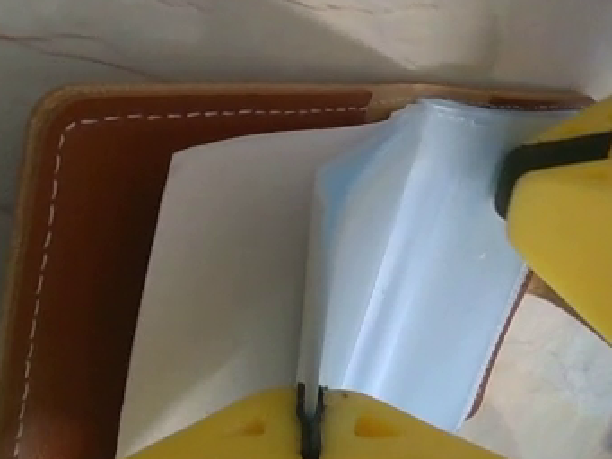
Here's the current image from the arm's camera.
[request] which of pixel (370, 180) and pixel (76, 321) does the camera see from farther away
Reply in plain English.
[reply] My answer is pixel (370, 180).
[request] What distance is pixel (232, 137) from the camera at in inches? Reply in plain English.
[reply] Pixel (232, 137) sits about 4.0 inches away.
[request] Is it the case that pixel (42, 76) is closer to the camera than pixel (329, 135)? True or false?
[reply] true
